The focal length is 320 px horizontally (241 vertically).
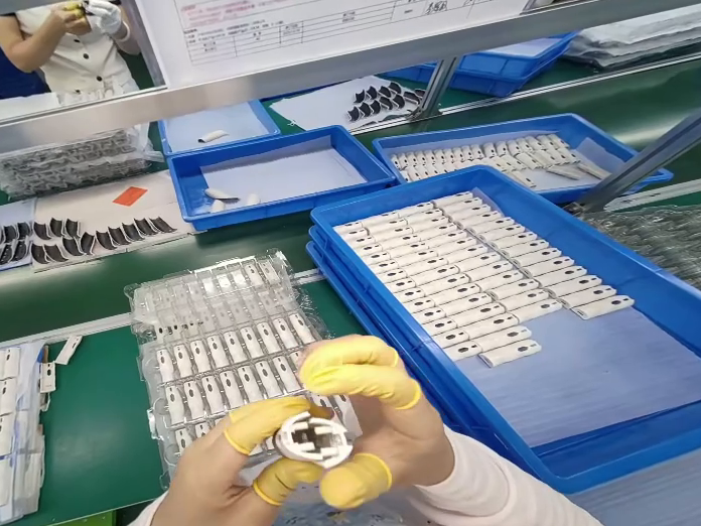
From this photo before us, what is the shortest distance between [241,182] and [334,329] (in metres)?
0.640

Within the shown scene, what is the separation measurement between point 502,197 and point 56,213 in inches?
45.89

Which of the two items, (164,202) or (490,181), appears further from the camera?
(164,202)

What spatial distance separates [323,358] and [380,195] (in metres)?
0.581

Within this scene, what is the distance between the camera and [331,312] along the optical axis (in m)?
0.695

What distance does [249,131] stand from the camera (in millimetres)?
1128

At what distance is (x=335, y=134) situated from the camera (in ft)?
3.539

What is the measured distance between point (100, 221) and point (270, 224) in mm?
500

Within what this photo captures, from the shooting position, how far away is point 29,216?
2.436 ft

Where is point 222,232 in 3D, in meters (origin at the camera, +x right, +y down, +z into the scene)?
(-0.353, -0.120, 0.848)

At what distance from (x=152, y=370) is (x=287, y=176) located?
2.642 ft

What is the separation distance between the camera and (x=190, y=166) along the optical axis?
0.936m

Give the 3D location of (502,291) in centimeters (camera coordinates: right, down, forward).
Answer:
(23.6, 6.5, 63.2)

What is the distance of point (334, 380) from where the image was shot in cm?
14.9

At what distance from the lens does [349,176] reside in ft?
3.337

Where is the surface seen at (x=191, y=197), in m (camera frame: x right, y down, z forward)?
(-0.464, -0.269, 0.874)

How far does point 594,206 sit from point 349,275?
0.698 m

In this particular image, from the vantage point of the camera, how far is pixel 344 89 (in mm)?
1310

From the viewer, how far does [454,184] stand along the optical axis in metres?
0.761
